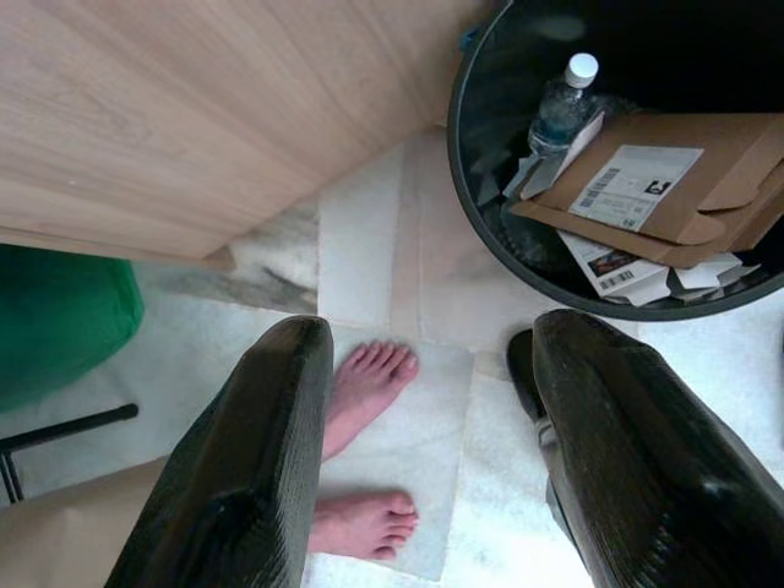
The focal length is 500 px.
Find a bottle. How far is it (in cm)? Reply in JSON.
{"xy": [567, 104], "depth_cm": 48.1}
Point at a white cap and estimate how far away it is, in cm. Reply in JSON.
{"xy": [583, 66], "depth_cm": 44.9}
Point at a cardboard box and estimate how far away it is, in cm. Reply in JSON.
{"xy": [687, 183], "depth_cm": 39.5}
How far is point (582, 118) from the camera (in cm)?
48.3
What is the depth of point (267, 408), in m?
0.07
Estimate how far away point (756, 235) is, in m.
0.34
